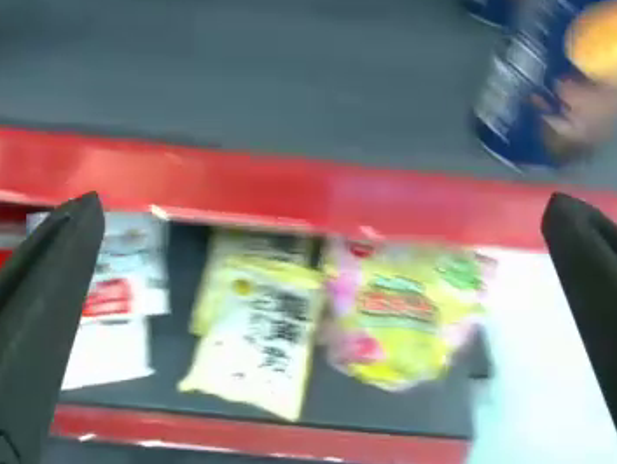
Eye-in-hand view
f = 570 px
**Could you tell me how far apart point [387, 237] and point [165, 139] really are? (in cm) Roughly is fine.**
The segment joining point [387, 237] and point [165, 139] has a length of 13 cm.

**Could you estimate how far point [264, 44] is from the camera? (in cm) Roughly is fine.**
Relative to the camera, point [264, 44] sits at a depth of 37 cm.

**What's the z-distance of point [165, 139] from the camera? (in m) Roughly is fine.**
From the viewpoint of this photo, point [165, 139] is 0.30 m away.

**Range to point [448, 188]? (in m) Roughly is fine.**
Seen from the camera, point [448, 188] lies at a depth of 0.31 m.

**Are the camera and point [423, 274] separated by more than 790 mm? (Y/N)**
N

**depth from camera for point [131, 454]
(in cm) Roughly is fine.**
Point [131, 454] is at a depth of 97 cm.

